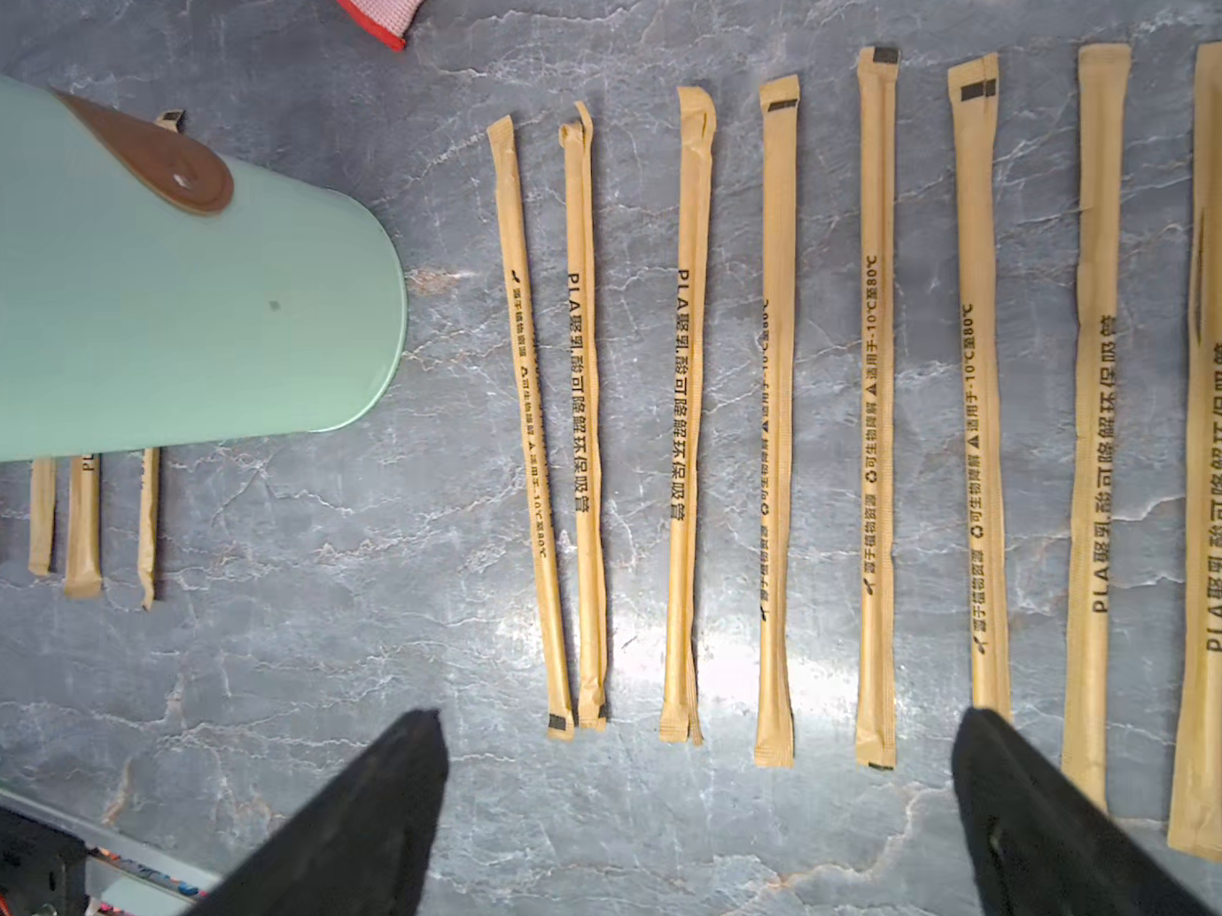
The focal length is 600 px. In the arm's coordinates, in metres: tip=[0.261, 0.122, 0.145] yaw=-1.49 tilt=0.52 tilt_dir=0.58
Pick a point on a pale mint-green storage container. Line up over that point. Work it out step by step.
Pale mint-green storage container: at (59, 316)
Where the gripper would land: (787, 552)
Error right in the picture ≈ -0.173 m
Error up in the picture ≈ 0.071 m
Picture right, in the arm's axes = (cos(yaw), sin(yaw)) = (cos(-1.49), sin(-1.49)) = (0.081, -0.997)
Picture up, in the arm's axes = (-sin(yaw), cos(yaw)) = (0.997, 0.081)
Move = error right * picture right + error up * picture up = -0.173 * (0.081, -0.997) + 0.071 * (0.997, 0.081) = (0.057, 0.178) m
Target = tip + move = (0.261, 0.122) + (0.057, 0.178) = (0.318, 0.300) m
Distance to move = sqrt(0.057^2 + 0.178^2) = 0.187 m
Lined up before the move (within 0.02 m)? 0.187 >= 0.02, so no
